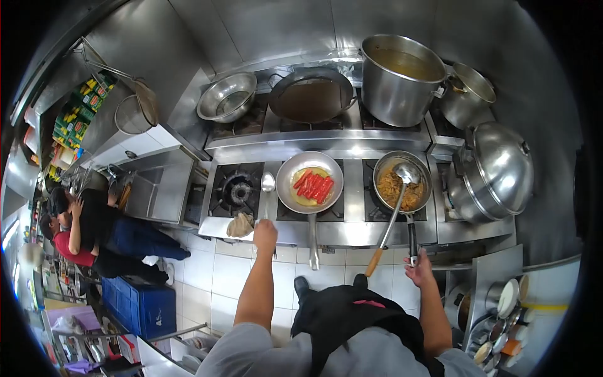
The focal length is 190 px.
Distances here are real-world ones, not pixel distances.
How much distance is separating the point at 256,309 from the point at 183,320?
1637mm

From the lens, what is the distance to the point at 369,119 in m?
0.77

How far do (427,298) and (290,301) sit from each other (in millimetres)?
1136

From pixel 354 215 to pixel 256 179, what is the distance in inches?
19.58

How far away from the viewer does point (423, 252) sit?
542 millimetres

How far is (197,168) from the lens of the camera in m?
1.08

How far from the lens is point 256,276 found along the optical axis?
1.585 ft

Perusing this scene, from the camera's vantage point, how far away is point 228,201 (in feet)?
3.35

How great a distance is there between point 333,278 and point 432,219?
0.87m

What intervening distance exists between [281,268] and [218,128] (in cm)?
110.8

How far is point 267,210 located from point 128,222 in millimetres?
1157

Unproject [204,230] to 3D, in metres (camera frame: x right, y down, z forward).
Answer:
(-0.471, 0.189, 0.919)

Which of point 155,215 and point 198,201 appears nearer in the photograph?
point 155,215

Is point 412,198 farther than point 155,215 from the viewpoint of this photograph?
No

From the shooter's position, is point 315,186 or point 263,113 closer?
point 315,186

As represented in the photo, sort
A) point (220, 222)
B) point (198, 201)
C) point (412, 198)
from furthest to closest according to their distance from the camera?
1. point (198, 201)
2. point (220, 222)
3. point (412, 198)

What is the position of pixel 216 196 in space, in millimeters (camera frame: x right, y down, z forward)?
(-410, 14, 959)

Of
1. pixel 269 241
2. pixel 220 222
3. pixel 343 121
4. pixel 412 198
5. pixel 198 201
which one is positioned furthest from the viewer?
pixel 198 201

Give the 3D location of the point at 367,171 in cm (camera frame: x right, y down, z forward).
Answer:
(33.3, -10.2, 83.1)

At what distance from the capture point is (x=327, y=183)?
0.83 meters

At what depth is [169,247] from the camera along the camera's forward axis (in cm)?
152.8

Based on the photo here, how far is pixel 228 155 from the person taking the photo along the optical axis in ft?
3.35

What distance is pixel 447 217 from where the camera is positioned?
0.67 metres
